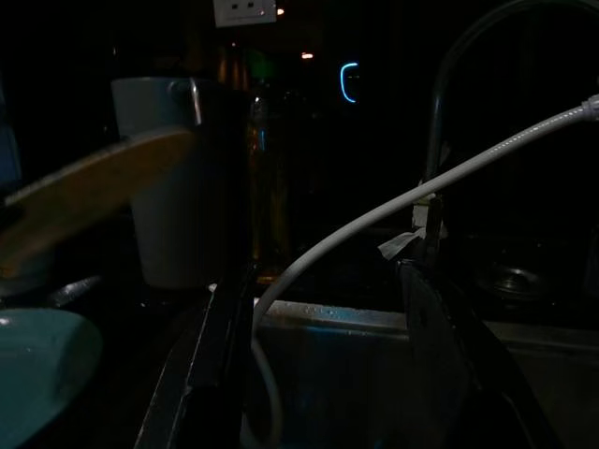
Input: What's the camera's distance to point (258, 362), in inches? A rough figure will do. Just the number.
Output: 16
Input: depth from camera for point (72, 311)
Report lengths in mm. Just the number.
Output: 398
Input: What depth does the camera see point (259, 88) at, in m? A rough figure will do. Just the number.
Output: 0.44
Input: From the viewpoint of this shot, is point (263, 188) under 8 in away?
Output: No
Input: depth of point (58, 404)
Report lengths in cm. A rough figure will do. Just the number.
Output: 26
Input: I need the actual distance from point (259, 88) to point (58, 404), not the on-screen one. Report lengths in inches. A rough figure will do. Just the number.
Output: 14
